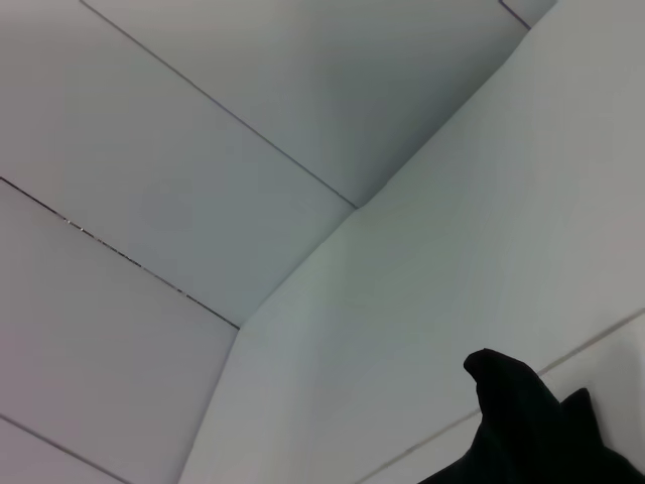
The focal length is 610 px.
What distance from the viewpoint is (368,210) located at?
3.340ft

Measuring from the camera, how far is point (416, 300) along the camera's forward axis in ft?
2.156

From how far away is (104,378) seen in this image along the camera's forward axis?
3.375 ft

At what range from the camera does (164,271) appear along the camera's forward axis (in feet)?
3.913

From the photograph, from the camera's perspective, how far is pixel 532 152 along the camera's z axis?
639 mm

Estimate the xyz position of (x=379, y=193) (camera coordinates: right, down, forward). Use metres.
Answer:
(0.086, -0.086, 1.027)

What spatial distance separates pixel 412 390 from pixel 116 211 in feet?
2.484

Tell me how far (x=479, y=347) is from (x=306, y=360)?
369mm

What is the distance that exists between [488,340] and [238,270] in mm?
747

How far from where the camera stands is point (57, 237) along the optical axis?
1119 mm

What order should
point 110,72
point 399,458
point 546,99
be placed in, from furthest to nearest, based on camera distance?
point 110,72 > point 546,99 > point 399,458

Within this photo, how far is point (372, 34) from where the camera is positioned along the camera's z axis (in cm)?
91.0

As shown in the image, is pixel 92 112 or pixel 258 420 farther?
pixel 92 112

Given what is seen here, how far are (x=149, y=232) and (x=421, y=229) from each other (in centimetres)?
58.7

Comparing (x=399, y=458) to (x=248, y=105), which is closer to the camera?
(x=399, y=458)

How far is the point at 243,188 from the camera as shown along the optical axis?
3.532ft

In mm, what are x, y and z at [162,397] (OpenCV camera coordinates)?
(-290, 269, 1074)

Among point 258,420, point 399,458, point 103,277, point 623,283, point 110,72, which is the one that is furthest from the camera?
point 103,277

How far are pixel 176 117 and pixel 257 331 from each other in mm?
415

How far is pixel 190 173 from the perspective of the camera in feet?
3.501

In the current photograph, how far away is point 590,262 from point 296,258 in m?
0.748

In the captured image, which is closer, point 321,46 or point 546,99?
point 546,99

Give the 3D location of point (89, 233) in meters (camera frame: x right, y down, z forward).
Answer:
(-0.448, -0.020, 1.151)
